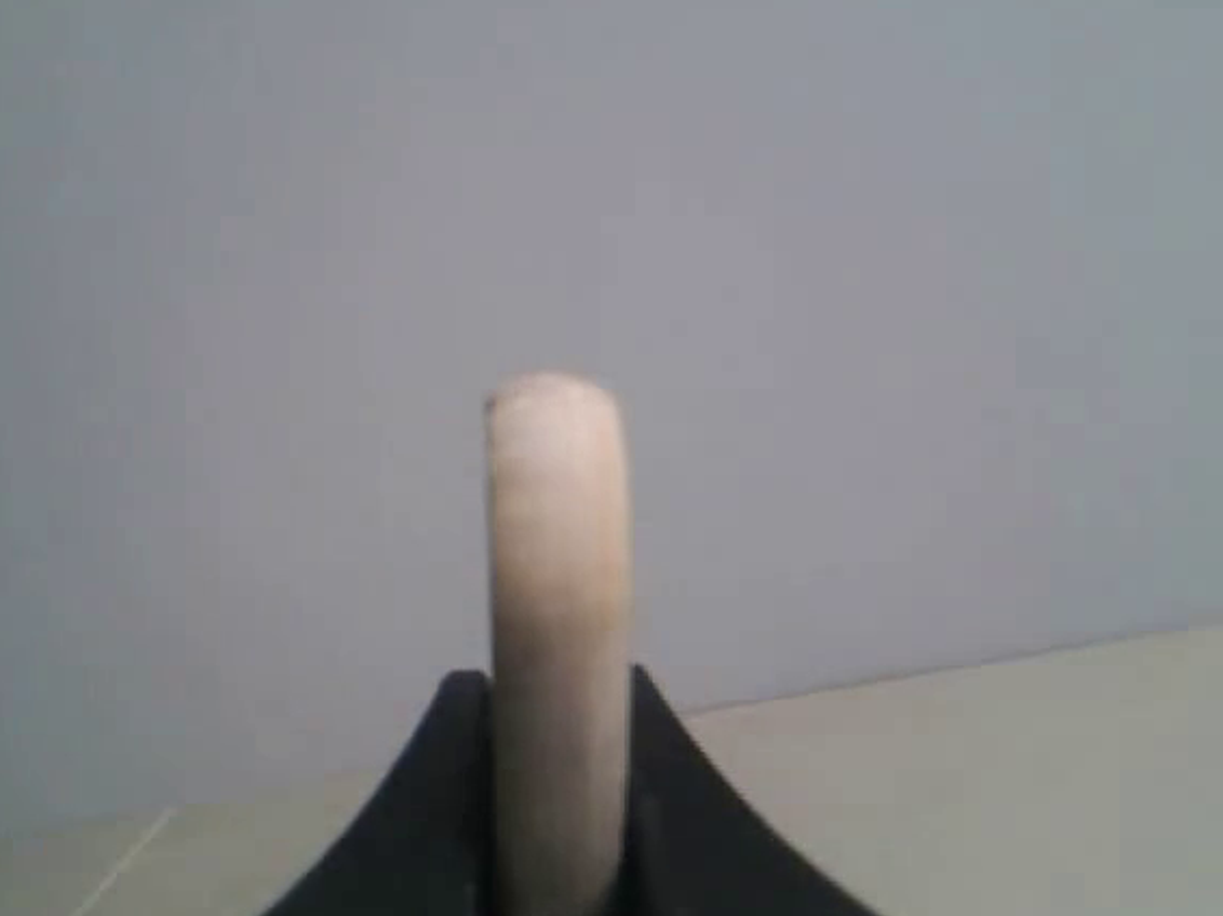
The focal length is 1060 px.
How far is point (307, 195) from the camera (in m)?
0.571
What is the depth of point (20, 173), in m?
0.641
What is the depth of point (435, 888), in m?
0.076
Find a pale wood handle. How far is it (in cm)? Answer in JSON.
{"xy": [558, 461], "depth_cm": 7.6}
